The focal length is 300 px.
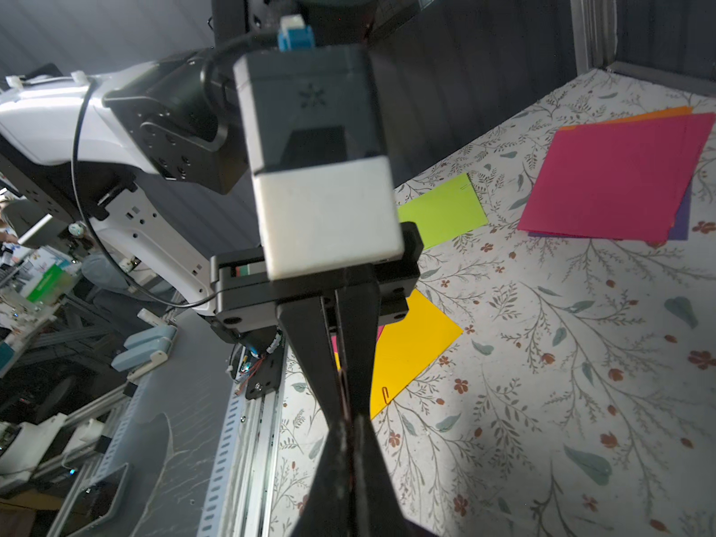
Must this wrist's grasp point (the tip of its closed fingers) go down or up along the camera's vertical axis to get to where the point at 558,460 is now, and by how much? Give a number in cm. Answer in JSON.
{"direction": "down", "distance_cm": 10.6}

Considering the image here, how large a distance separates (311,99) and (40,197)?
0.411m

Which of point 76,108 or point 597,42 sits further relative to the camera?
point 597,42

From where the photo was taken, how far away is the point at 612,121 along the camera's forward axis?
0.461 meters

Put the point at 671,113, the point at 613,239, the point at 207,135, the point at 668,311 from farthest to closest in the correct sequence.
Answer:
the point at 671,113, the point at 613,239, the point at 668,311, the point at 207,135

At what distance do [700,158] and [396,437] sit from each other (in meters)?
0.469

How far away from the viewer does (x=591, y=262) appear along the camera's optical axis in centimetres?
35.2

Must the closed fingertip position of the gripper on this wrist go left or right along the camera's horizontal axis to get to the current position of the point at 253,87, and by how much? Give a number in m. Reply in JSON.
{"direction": "left", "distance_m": 0.022}

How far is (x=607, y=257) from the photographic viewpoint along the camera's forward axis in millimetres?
346

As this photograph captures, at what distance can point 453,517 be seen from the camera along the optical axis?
0.279 metres

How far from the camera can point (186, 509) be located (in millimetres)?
446

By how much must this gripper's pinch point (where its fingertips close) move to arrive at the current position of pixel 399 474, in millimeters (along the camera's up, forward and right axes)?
(-156, 229, 45)

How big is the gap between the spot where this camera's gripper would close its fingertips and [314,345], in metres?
0.040

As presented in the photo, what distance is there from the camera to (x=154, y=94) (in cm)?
18.2

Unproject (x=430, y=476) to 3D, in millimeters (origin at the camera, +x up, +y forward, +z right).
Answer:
(-196, 309, 73)

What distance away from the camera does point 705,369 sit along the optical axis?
25.1cm

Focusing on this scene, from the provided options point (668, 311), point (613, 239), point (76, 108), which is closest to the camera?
point (76, 108)

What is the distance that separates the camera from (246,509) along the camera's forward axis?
1.306 ft

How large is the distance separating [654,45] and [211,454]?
3.104ft

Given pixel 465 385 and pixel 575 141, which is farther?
pixel 575 141

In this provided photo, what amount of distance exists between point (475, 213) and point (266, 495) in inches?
19.29

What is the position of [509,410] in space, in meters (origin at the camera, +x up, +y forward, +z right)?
(-0.133, 0.307, 0.152)

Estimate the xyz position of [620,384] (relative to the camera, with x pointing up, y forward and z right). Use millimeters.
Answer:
(-96, 274, 235)

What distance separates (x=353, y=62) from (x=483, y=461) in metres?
0.335

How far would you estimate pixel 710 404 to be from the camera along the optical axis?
23.8cm

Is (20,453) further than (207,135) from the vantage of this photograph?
Yes

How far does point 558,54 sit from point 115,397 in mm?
1254
